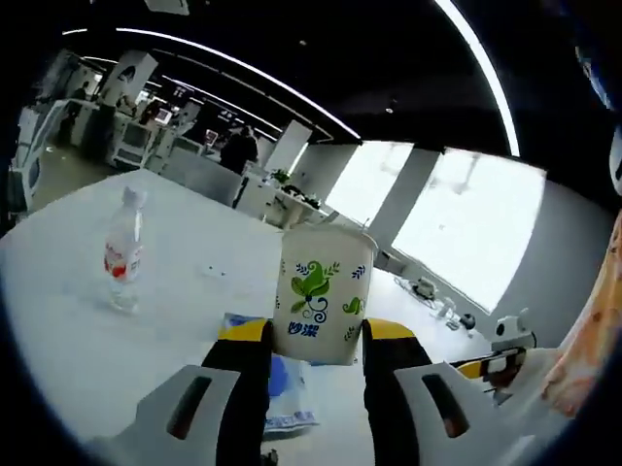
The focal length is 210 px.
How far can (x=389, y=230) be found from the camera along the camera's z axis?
2956 millimetres

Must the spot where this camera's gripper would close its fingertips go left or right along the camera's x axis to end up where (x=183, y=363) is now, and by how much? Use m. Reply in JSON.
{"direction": "left", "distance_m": 0.170}

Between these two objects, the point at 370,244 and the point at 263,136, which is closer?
the point at 370,244

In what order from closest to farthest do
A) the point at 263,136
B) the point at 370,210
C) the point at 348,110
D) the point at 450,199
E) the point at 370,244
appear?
the point at 370,244
the point at 450,199
the point at 370,210
the point at 348,110
the point at 263,136

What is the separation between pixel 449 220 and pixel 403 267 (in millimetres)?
868

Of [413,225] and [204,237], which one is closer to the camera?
[204,237]

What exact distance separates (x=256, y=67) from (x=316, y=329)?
4.291m

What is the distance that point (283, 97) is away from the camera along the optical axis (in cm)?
434.8

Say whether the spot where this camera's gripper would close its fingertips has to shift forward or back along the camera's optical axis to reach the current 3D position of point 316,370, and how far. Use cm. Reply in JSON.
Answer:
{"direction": "forward", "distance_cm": 17.8}

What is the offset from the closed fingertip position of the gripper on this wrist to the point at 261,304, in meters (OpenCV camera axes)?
(-0.117, 0.110, 0.291)

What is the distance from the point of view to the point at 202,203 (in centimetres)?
76.9

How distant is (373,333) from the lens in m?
0.089

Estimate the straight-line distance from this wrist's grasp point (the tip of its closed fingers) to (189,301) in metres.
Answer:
0.286

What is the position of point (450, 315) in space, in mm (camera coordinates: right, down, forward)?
(968, 615, 1168)

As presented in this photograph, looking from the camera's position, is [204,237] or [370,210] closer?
[204,237]

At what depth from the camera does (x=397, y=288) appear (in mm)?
1206

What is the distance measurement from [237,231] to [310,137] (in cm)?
614.5

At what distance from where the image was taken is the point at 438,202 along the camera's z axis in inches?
97.16

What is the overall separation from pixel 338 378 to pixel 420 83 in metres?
3.093

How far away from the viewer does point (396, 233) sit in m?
2.838

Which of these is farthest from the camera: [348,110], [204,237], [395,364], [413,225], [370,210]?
[348,110]

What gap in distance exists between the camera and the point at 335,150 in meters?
5.332

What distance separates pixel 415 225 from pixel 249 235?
8.254 feet

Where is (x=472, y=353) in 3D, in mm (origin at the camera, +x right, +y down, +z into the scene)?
(787, 624, 666)

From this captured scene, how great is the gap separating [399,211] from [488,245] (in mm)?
1465

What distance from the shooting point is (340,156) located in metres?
5.031

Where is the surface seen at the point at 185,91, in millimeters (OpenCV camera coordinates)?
(-2161, -2273, 2259)
